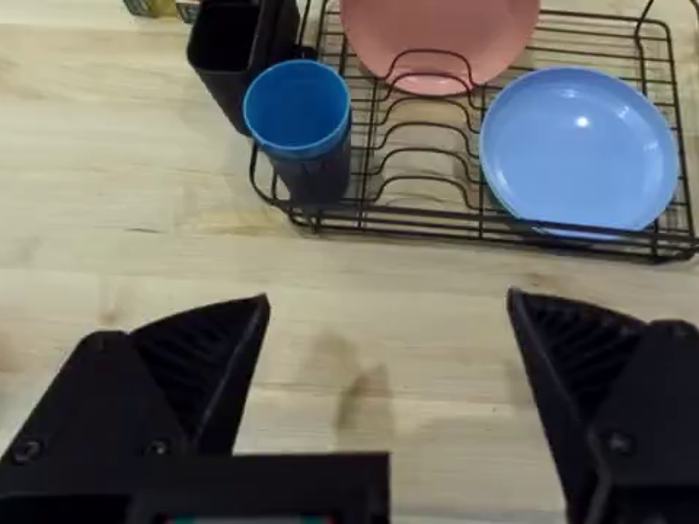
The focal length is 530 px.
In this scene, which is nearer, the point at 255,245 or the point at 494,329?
the point at 494,329

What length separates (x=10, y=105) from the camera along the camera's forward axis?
561 mm

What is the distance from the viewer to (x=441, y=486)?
424mm

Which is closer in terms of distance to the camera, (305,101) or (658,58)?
(305,101)

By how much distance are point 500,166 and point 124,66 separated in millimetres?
403

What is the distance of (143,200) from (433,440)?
34.5 centimetres

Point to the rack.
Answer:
(637, 243)

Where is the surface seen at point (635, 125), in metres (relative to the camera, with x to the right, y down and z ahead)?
(0.267, -0.127, 0.480)

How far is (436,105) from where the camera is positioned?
53.6 cm

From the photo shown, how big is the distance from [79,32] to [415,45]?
0.366 m

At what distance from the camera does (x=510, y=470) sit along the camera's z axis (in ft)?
1.392

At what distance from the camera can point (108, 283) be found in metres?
0.494

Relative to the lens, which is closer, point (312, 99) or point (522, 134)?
point (312, 99)

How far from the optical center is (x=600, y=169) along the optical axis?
48.2 cm

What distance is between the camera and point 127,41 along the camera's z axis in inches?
22.91

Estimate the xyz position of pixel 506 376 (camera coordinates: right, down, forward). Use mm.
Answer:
(133, 97, 448)

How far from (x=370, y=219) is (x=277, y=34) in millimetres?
181

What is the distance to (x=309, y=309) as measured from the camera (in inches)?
18.73

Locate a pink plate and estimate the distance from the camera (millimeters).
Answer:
(440,35), 502 millimeters
